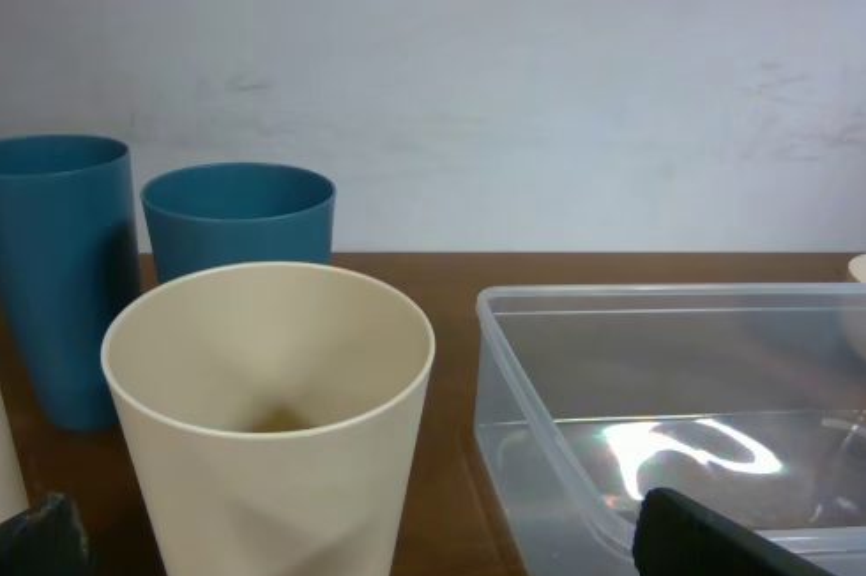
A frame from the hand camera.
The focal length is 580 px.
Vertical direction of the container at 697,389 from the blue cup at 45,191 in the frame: down
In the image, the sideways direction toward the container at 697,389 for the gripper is right.
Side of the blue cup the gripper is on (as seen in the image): right
